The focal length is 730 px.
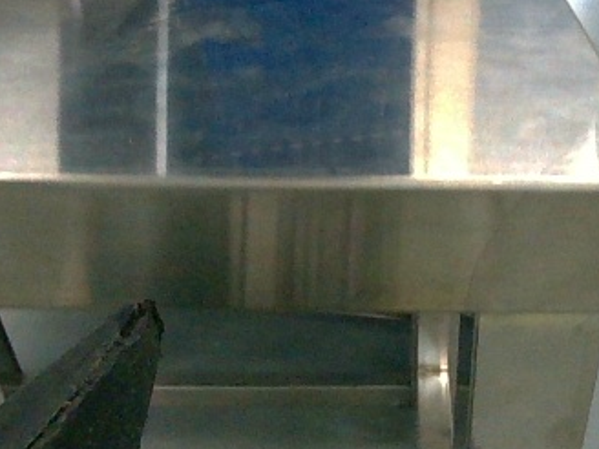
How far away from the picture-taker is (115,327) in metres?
0.097

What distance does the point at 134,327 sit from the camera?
0.099 m

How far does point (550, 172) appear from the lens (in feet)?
0.574

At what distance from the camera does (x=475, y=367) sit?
233 millimetres

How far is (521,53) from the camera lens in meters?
0.232

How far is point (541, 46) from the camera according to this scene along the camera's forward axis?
0.235 meters

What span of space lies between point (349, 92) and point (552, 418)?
0.123 meters

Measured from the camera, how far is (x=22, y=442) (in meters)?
0.079

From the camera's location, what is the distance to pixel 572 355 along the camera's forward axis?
0.699 ft

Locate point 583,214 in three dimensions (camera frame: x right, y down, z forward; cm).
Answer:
(7.0, -0.2, 17.5)

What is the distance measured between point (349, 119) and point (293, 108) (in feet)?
0.060

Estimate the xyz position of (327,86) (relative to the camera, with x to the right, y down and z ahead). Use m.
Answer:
(0.009, -0.042, 0.222)

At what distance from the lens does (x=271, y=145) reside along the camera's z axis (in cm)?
19.6

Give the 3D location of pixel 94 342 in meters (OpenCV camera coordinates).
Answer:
(-0.025, 0.014, 0.095)

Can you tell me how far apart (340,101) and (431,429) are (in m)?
0.735
